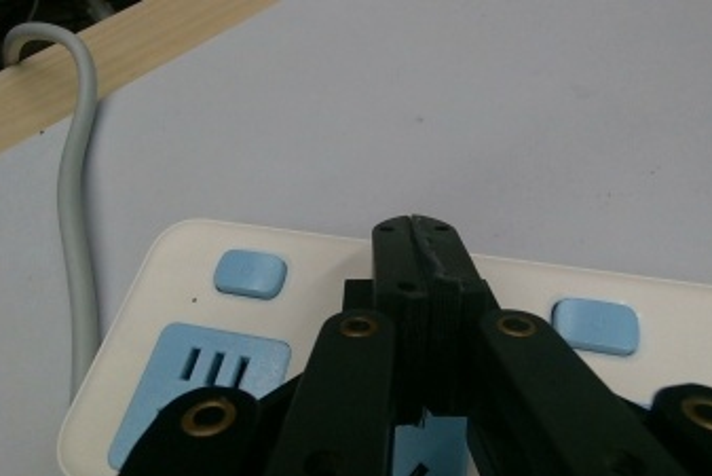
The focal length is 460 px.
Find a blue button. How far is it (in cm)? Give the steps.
Position in the image: (248, 276)
Edges: (217, 268), (284, 279)
Span in the image = sqrt((284 - 217)^2 + (279 - 268)^2) = 68 px
True span: about 1.8 cm
Depth = focal length * true span / span in the image = 460 * 1.8 / 68 = 12.2 cm
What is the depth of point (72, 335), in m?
0.142
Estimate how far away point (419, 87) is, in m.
0.190
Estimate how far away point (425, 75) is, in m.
0.194
